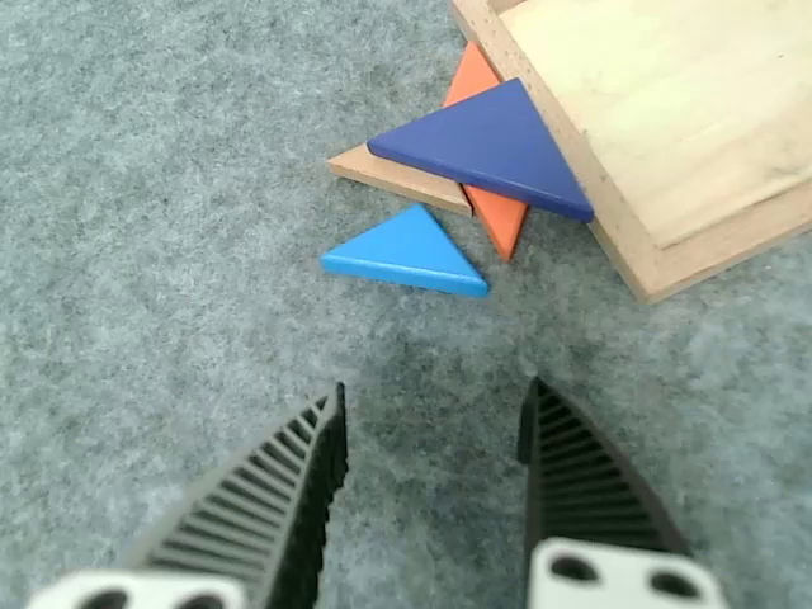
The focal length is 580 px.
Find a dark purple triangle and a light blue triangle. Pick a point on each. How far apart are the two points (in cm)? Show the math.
Dark purple triangle: at (489, 145), depth ≈ 14.4 cm
Light blue triangle: at (412, 251), depth ≈ 14.9 cm
Offset in the image plane ≈ 3.2 cm
Depth offset = 14.9 - 14.4 = 0.5 cm
Straight-line distance = sqrt(offset in the image plane^2 + depth offset^2) = sqrt(3.2^2 + 0.5^2) = 3.2 cm
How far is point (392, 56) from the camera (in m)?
0.18
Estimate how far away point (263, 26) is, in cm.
19.0
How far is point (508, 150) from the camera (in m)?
0.14
